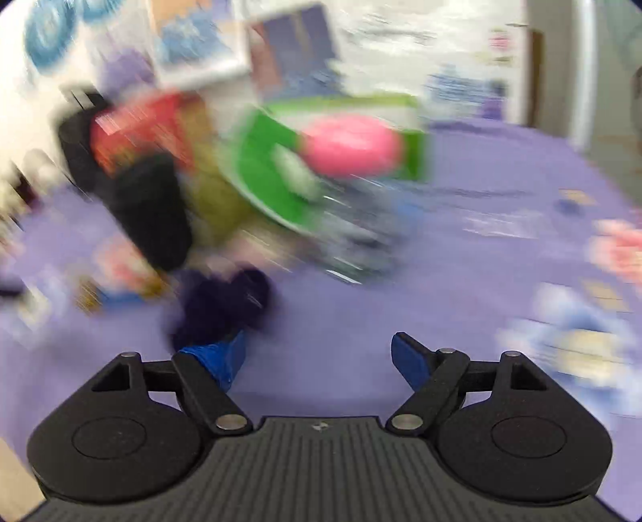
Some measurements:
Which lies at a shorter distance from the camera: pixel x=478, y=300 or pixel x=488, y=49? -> pixel x=478, y=300
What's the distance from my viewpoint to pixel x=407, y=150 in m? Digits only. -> 0.33
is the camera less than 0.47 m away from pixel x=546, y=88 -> no
